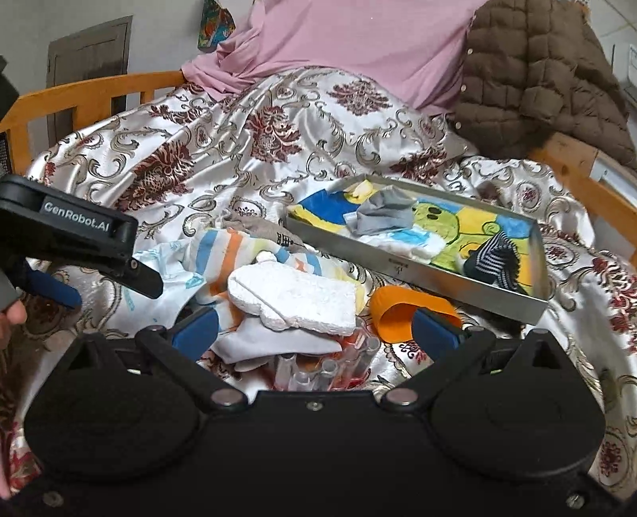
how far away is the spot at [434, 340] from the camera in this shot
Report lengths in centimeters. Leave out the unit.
10.7

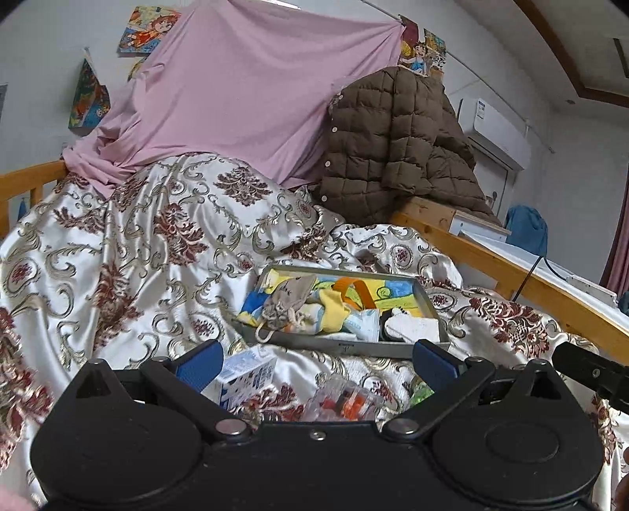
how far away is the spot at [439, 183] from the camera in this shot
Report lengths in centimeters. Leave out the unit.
94.7

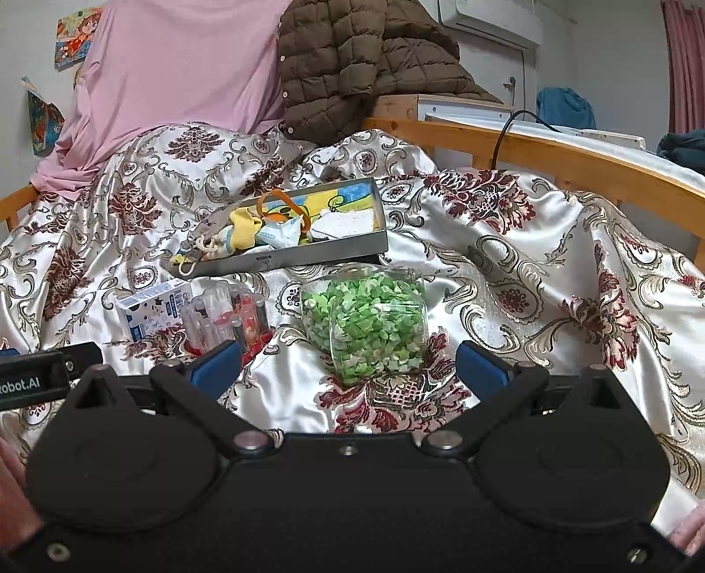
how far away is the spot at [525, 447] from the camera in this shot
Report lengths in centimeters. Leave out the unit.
5.2

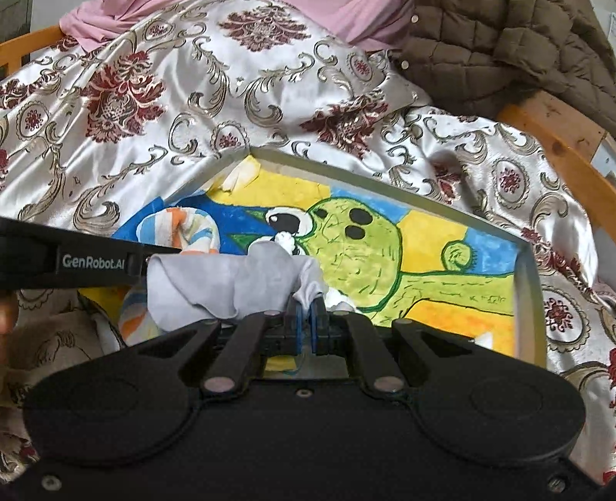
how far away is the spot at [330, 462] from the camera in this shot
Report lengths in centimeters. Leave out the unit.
4.0

